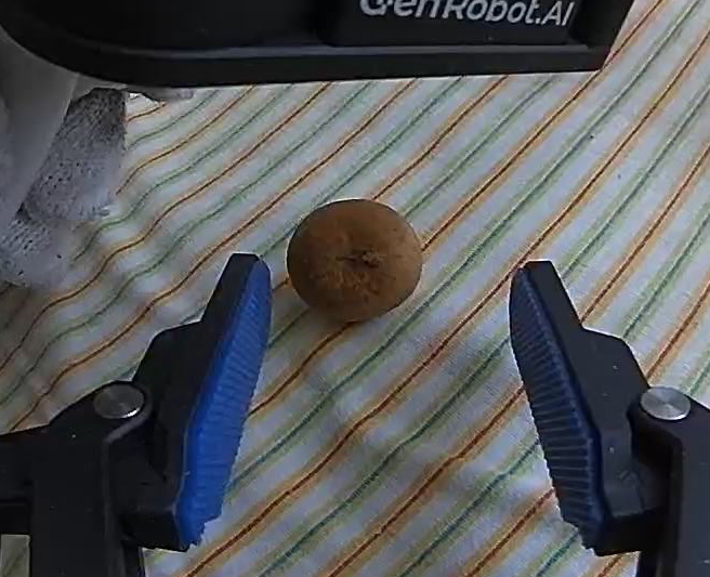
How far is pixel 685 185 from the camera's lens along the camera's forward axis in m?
0.144

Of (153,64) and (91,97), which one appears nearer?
(153,64)

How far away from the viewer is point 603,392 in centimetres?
8.6

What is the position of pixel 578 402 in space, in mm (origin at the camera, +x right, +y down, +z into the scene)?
(29, 16, 85)

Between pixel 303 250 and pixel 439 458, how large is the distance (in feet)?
0.160

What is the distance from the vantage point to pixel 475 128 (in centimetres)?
16.1

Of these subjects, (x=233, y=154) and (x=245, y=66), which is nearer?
(x=245, y=66)

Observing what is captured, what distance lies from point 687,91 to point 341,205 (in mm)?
98

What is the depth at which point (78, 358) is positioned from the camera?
152 mm

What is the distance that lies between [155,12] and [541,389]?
0.251 ft

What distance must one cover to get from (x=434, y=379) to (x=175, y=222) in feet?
0.248

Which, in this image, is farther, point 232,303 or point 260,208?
point 260,208

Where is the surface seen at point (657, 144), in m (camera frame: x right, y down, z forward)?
(0.075, -0.032, 0.150)

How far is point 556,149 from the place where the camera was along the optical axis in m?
0.153

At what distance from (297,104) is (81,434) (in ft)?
0.405

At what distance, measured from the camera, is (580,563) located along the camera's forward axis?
0.113 m

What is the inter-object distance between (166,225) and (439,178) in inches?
2.73

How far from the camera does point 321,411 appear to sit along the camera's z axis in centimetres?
13.7

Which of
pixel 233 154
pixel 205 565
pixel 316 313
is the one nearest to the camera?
pixel 205 565

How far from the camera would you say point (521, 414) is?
0.129 metres

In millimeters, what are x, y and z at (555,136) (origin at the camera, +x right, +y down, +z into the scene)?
(49, -36, 155)

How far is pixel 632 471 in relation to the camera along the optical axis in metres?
0.075

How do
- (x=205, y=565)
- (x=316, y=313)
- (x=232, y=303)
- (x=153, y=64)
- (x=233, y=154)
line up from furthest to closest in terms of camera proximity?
(x=233, y=154) > (x=316, y=313) > (x=205, y=565) > (x=232, y=303) > (x=153, y=64)
